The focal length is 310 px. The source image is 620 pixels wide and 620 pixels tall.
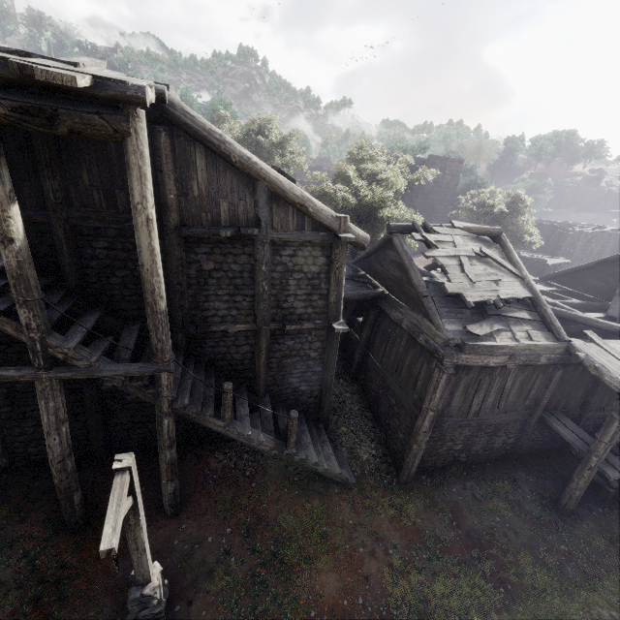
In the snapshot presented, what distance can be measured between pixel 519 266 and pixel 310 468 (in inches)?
437

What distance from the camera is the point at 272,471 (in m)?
10.8

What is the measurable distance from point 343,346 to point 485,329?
7685mm

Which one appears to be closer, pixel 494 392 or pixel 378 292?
pixel 494 392

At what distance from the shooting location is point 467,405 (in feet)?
35.4

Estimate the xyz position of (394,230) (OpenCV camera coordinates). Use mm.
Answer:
(3405, -3211, 12453)

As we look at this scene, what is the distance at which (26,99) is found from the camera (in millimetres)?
4918

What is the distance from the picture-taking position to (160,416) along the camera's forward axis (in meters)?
7.77

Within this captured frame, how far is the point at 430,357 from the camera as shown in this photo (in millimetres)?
10367

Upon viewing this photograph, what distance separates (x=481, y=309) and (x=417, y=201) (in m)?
24.2

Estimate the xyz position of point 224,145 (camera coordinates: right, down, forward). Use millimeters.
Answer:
(-2121, -4062, 7668)

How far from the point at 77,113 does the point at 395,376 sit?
38.1 ft

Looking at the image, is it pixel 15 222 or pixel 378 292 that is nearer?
pixel 15 222

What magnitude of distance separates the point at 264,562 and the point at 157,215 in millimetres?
9668

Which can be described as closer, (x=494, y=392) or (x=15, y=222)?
(x=15, y=222)

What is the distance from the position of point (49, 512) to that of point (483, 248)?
54.9ft

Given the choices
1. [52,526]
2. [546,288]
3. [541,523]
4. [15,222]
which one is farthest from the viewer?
[546,288]

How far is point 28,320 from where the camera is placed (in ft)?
20.1

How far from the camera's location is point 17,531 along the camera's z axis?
8219 millimetres

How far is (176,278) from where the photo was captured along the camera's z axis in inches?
341

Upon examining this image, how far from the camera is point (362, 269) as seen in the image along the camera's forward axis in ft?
52.4

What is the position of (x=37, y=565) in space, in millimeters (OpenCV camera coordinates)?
(-6704, 6275, 7621)

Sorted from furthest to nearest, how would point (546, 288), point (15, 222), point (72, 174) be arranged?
point (546, 288) → point (72, 174) → point (15, 222)
